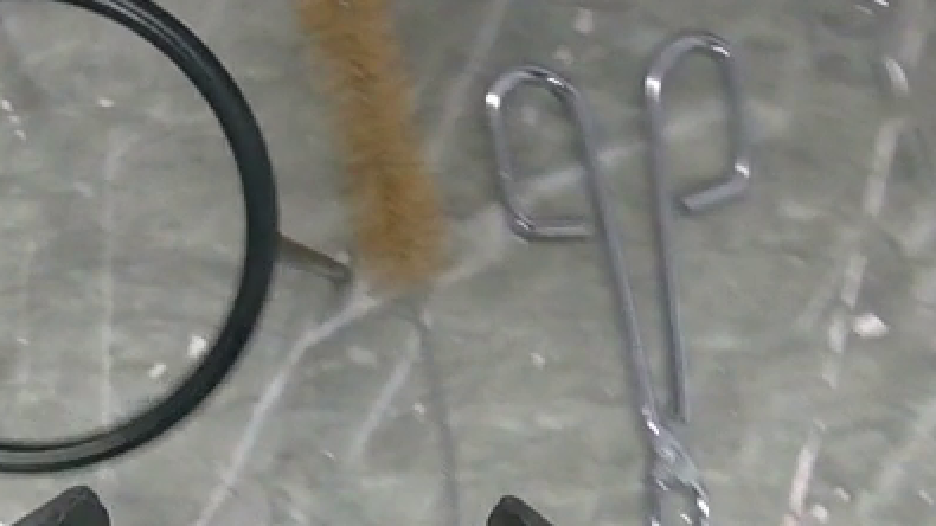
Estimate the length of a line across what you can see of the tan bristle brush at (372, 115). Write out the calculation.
True size ≈ 2.2 cm
Edge pixels: (334, 125), (410, 107)
Size in the image = sqrt((410 - 334)^2 + (125 - 107)^2) = 78 px
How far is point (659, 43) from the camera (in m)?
0.30
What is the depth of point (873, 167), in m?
0.31
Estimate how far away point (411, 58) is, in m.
0.29
